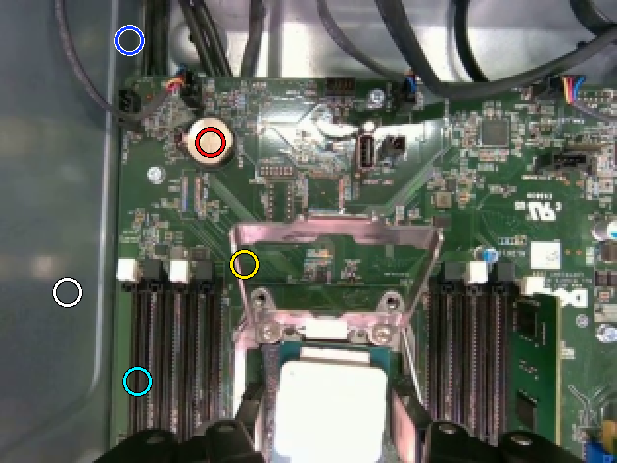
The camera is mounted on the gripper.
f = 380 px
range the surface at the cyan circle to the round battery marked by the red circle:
10.5 cm
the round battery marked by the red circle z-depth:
16.0 cm
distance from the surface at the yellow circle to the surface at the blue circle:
11.6 cm
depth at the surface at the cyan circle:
16.0 cm
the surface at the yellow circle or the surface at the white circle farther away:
the surface at the yellow circle
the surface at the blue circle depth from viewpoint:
17.3 cm
